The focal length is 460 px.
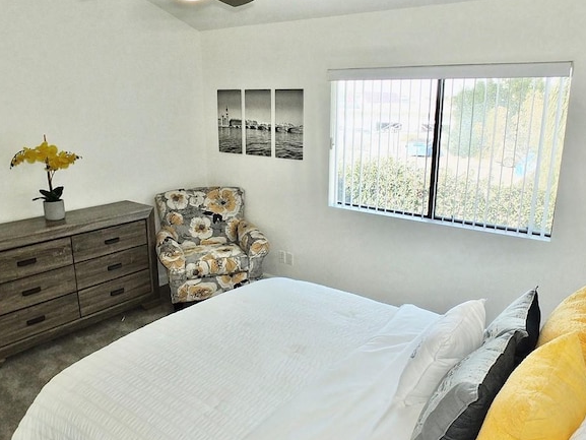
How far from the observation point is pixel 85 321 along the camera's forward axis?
3.37 m

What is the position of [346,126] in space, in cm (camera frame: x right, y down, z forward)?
(42, -73, 358)

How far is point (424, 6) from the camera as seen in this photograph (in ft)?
9.78

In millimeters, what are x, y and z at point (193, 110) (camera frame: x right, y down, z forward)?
(-948, -1046, 4386)

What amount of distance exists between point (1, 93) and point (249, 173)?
6.49 ft

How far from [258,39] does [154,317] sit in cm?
246

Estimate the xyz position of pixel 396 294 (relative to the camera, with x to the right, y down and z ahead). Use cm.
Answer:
(81, 58, 355)

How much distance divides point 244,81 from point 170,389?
9.84ft

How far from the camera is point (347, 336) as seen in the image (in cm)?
211

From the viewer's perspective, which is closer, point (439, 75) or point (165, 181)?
point (439, 75)

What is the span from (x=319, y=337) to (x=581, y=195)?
5.90 ft

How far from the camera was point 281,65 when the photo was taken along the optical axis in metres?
3.80

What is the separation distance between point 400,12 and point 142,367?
2.69m

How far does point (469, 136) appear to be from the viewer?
3001mm

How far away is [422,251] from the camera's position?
11.0 feet

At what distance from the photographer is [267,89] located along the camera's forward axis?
12.9 feet

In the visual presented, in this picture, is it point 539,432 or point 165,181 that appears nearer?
point 539,432

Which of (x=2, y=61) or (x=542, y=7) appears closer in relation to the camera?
(x=542, y=7)

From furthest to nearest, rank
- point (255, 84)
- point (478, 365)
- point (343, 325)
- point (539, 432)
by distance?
point (255, 84)
point (343, 325)
point (478, 365)
point (539, 432)

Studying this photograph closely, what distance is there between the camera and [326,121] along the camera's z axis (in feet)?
12.0

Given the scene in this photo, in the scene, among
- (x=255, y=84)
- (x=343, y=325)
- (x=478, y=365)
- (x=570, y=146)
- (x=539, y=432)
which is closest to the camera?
(x=539, y=432)

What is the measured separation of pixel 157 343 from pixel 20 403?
119 centimetres

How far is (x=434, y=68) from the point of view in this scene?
3007 millimetres
